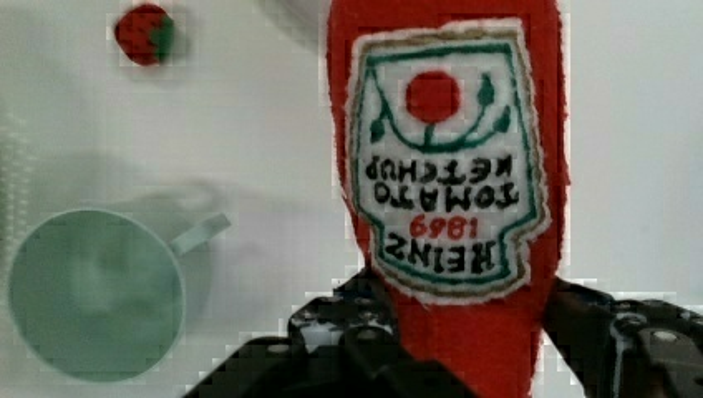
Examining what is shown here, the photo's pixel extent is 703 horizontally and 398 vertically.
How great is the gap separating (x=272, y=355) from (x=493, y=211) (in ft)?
0.21

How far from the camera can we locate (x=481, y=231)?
5.13 inches

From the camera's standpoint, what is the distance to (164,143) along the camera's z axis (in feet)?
1.22

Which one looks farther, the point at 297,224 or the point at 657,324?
the point at 297,224

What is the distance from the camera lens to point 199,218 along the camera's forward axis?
14.61 inches

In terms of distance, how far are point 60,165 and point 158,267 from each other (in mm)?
103

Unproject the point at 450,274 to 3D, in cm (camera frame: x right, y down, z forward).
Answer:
(2.4, 2.1, 13.4)

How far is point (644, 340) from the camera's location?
111 millimetres

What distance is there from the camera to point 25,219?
0.37 m

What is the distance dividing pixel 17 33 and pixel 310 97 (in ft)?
0.72

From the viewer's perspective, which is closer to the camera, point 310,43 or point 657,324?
point 657,324

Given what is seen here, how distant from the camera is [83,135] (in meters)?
0.37

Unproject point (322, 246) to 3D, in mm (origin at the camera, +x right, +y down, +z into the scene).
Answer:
(-27, 38, 371)

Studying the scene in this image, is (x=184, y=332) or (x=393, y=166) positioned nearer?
(x=393, y=166)

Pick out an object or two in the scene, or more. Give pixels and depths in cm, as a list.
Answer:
- ketchup (446, 165): 12.7 cm

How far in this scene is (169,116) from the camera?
1.216 ft

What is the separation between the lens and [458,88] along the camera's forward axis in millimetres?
122
